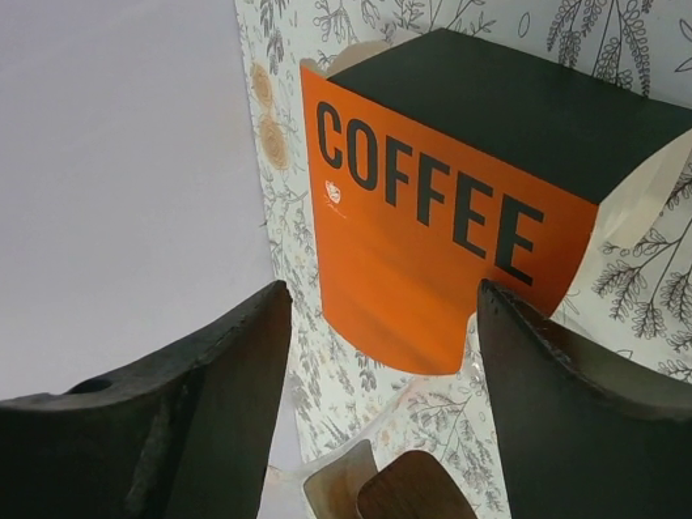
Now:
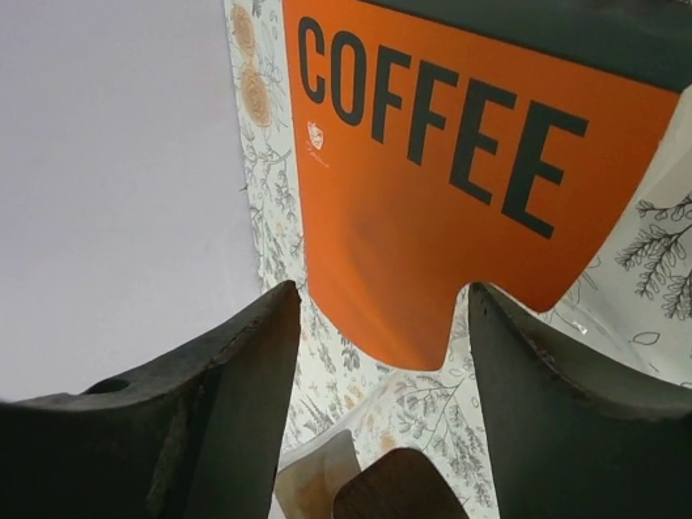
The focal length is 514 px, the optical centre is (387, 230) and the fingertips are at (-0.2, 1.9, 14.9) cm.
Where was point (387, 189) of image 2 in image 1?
[398, 237]
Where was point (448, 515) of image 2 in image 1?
[455, 509]
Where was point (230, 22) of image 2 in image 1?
[250, 78]
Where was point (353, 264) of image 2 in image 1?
[371, 298]
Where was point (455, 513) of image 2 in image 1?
[464, 510]
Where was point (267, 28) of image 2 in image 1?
[284, 84]
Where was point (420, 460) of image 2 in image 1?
[431, 463]
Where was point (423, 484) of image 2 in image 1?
[433, 482]
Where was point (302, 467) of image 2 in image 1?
[327, 473]
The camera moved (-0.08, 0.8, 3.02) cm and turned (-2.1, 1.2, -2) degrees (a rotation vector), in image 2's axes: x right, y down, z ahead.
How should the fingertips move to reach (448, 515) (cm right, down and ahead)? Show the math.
Same point in image 1: (455, 509)
Lens distortion: small
With the camera's turn undone = (455, 509) rotated by (2.1, -1.2, 2) degrees = (434, 486)
Disparity in y = 486 - 515 = -29 px
Pixels from centre = 486 - 230 = 256 px
Depth = (focal length * move down - pixels from centre * move ahead) / disparity = (514 * 0.8 - 256 * 3.02) / (-29) = (411.2 - 773.12) / (-29) = -361.92 / (-29) = 12.5 cm
Right of the camera = (x - centre x) * depth / focal length = (448 - 387) * 12.5 / 514 = 1.5 cm
Down from the camera = (y - centre y) * depth / focal length = (515 - 230) * 12.5 / 514 = 6.9 cm
Offset = (right, down, depth) - fingertips = (1.5, 6.9, 12.5) - (-0.2, 1.9, 14.9) = (1.7, 5.0, -2.4) cm
Would the fingertips close on that exact spot? no
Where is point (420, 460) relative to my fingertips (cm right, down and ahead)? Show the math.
Same point in image 1: (431, 463)
Lens distortion: small
With the camera's turn undone = (431, 463) rotated by (2.1, -1.2, 2) degrees = (412, 442)
Disparity in y = 442 - 460 = -18 px
Pixels from centre = 442 - 230 = 212 px
Depth = (focal length * move down - pixels from centre * move ahead) / disparity = (514 * 0.8 - 212 * 3.02) / (-18) = (411.2 - 640.24) / (-18) = -229.04 / (-18) = 12.7 cm
Right of the camera = (x - centre x) * depth / focal length = (420 - 387) * 12.7 / 514 = 0.8 cm
Down from the camera = (y - centre y) * depth / focal length = (460 - 230) * 12.7 / 514 = 5.7 cm
Offset = (right, down, depth) - fingertips = (0.8, 5.7, 12.7) - (-0.2, 1.9, 14.9) = (1.0, 3.8, -2.2) cm
Would the fingertips close on that exact spot? maybe
